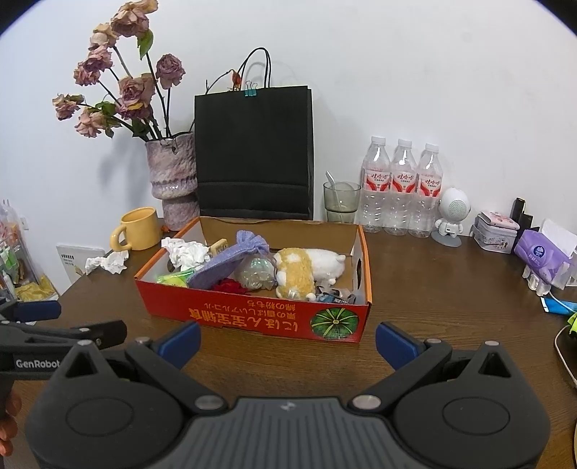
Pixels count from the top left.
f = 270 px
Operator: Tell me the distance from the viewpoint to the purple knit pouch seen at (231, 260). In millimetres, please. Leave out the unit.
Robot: 355
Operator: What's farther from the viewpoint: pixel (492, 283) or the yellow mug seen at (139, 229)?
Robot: yellow mug seen at (139, 229)
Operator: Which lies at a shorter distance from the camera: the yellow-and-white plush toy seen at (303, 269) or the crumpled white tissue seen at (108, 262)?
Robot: yellow-and-white plush toy
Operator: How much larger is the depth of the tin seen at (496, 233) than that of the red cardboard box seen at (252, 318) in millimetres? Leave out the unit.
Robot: 175
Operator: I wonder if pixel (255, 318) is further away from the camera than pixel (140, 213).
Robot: no
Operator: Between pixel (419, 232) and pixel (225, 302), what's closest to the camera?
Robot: pixel (225, 302)
